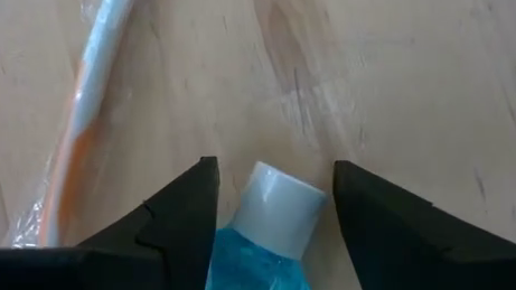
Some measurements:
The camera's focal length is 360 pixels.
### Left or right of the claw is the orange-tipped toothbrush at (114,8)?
left

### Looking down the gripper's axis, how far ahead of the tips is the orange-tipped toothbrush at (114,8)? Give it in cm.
2.3

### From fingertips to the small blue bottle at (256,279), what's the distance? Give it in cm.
3.0

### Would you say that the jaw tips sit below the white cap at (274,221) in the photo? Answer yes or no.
no

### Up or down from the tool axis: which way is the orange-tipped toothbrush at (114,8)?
up

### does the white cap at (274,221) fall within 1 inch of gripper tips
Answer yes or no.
yes

